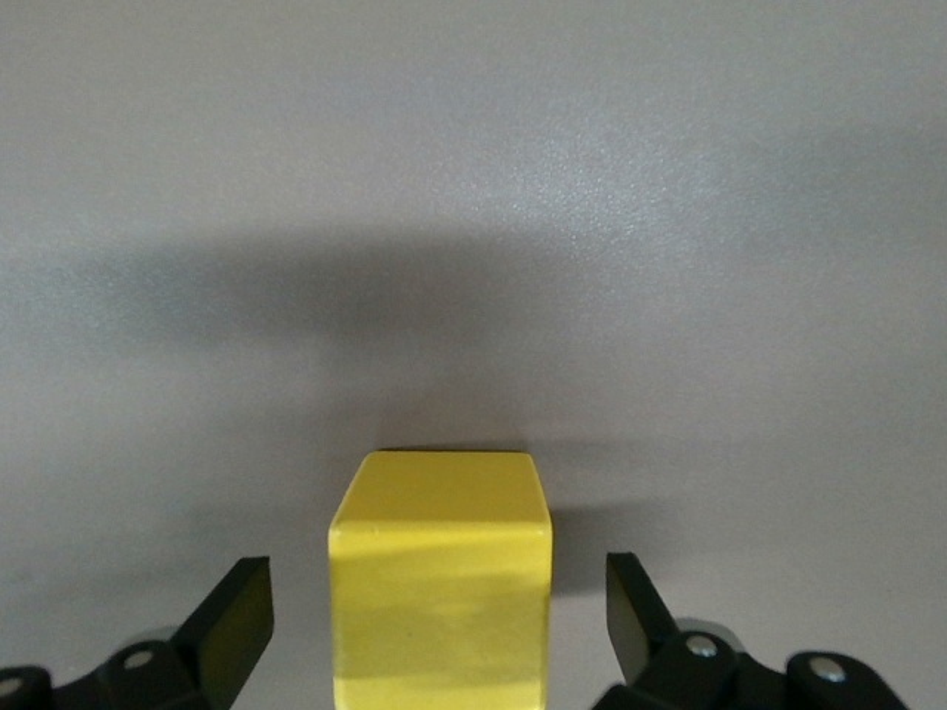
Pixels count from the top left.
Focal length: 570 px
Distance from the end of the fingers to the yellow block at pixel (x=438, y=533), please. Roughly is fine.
4 cm
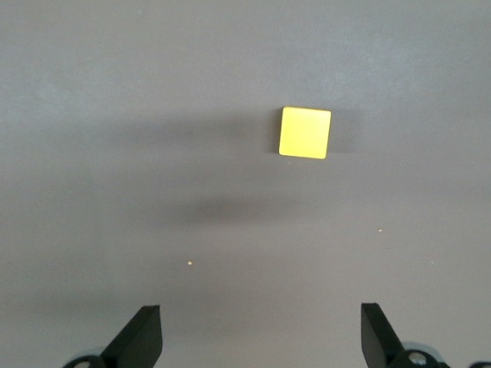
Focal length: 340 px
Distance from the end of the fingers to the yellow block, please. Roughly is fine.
22 cm
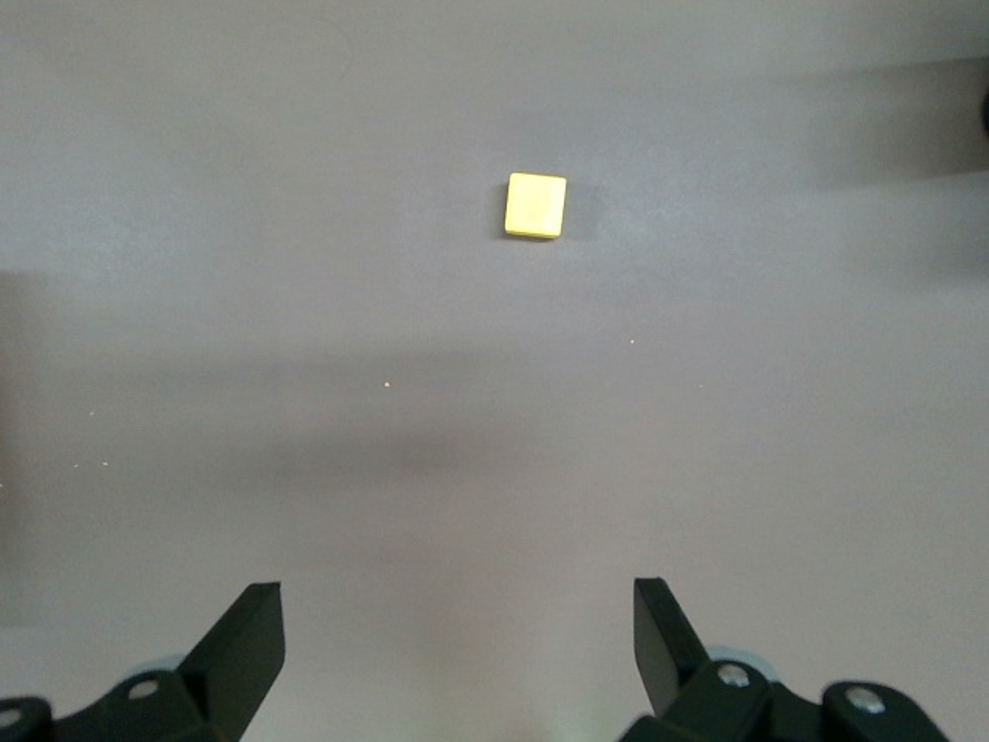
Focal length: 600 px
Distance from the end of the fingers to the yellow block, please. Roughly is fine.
41 cm
